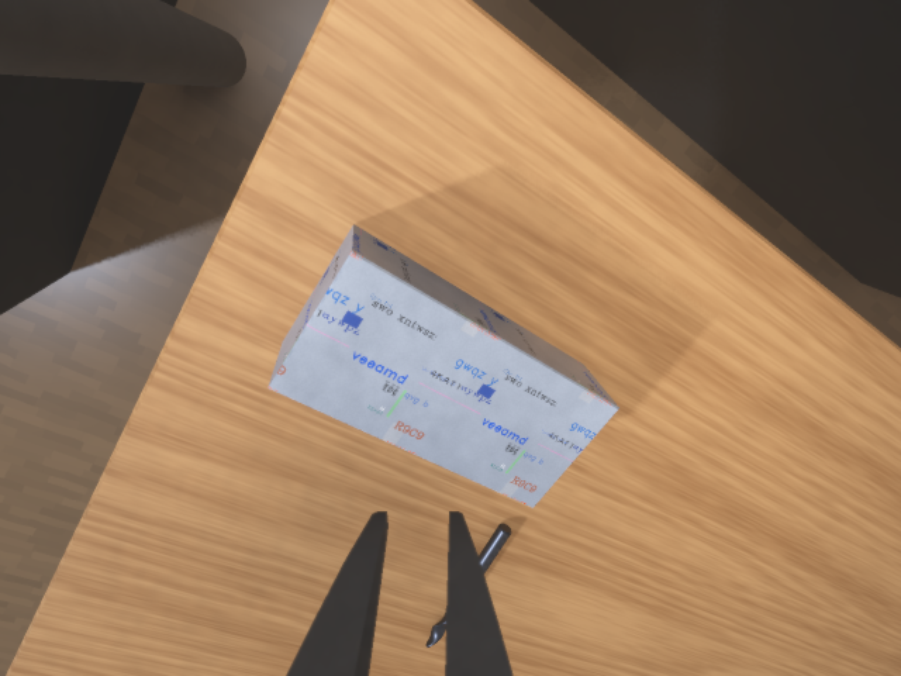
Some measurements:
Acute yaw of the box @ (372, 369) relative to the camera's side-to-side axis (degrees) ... 34
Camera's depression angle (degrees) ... 64
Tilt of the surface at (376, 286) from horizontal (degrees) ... 0
